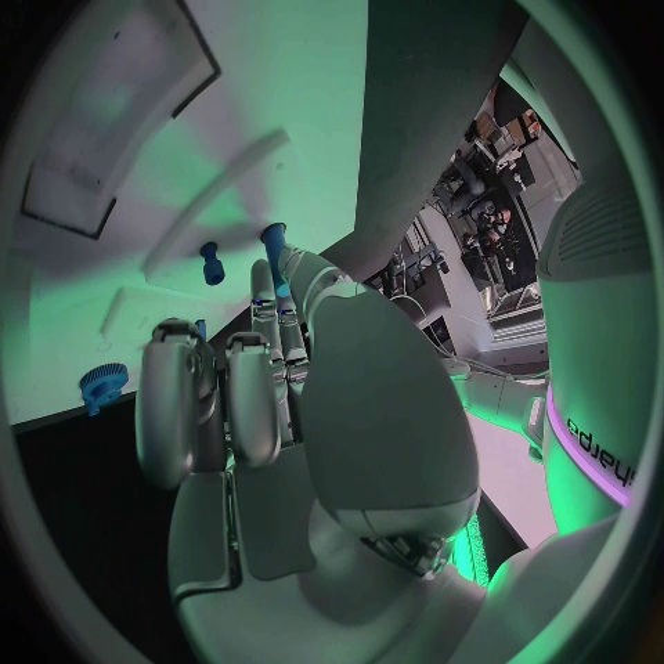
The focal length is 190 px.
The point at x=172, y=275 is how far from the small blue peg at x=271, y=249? 7.2 cm
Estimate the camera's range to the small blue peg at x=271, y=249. 12.7 cm
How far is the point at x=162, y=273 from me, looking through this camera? 9.0 cm
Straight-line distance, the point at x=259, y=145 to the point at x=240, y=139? 1.1 cm
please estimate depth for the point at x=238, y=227 10.4 cm
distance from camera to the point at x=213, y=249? 10.0 cm
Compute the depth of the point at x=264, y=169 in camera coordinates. 8.2 cm
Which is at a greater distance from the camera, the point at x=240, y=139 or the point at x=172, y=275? The point at x=172, y=275
